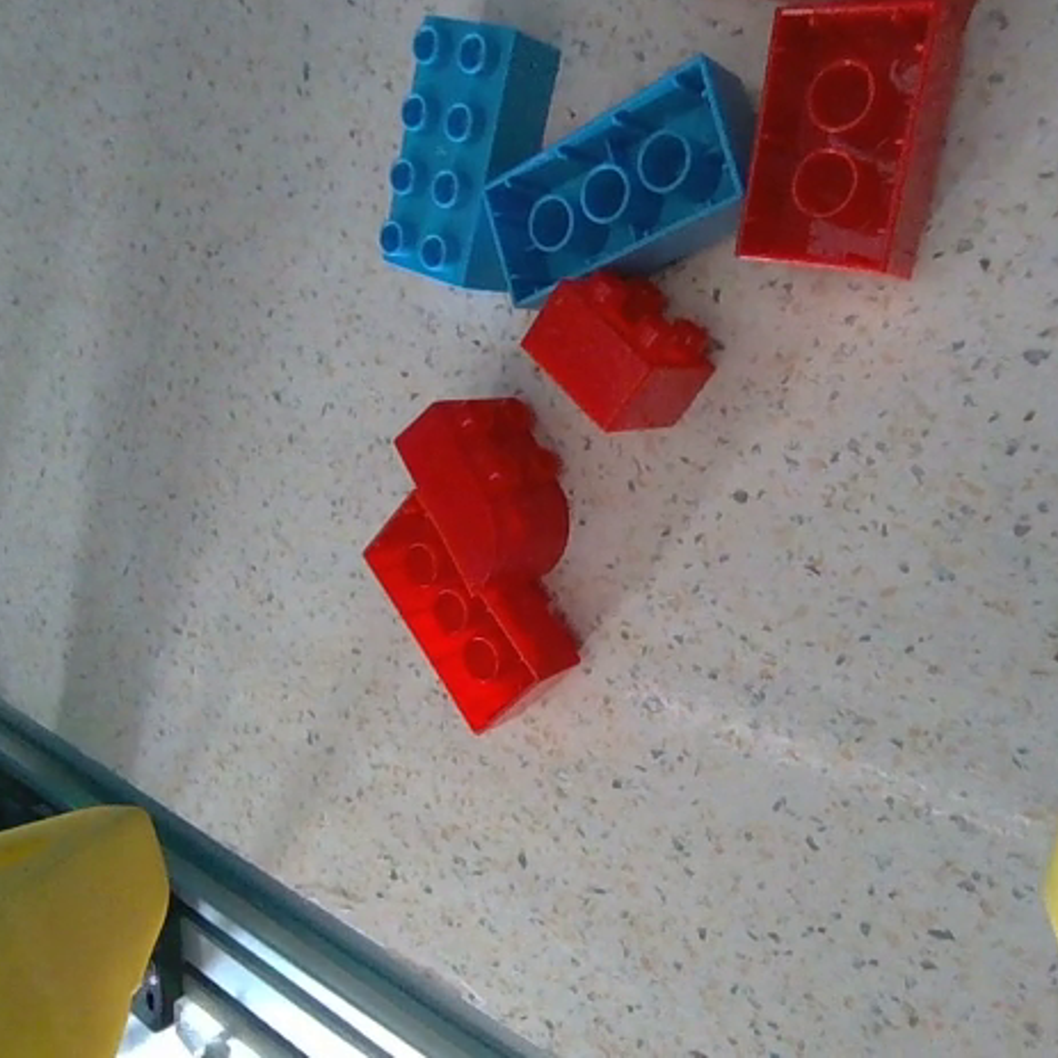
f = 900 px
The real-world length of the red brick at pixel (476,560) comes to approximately 6 centimeters.
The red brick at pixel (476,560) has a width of 4 centimeters.
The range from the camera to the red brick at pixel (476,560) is 23 centimeters.
